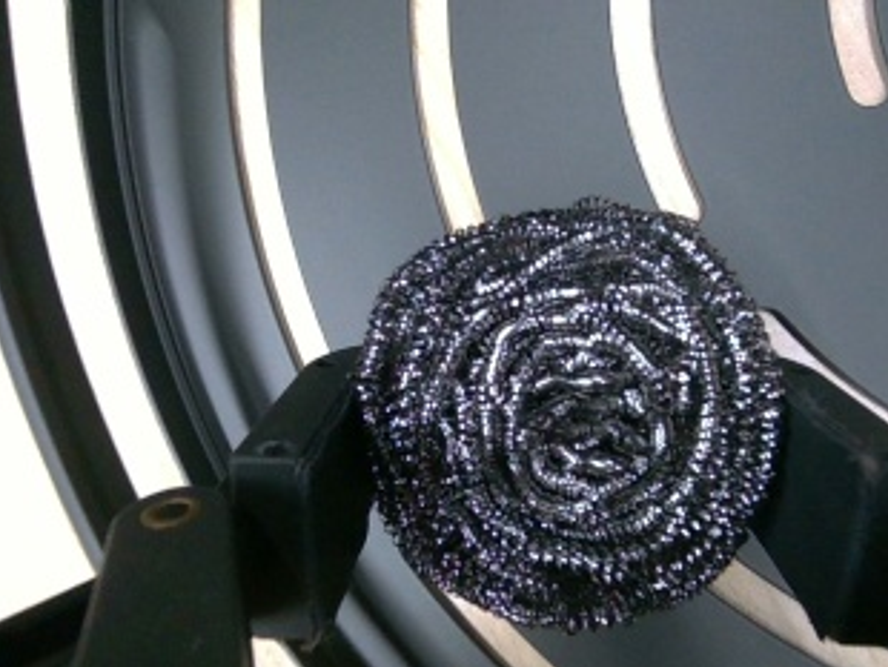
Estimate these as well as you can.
How wide is the round steel-wool scourer, for grasping purposes (metres)? Answer in a sentence. -> To fit around the round steel-wool scourer, the fingers should spread 0.047 m.
How far into the scene is the round steel-wool scourer, counting from the camera (metres)? Answer in a sentence. -> From the viewpoint of this photo, the round steel-wool scourer is 0.065 m away.
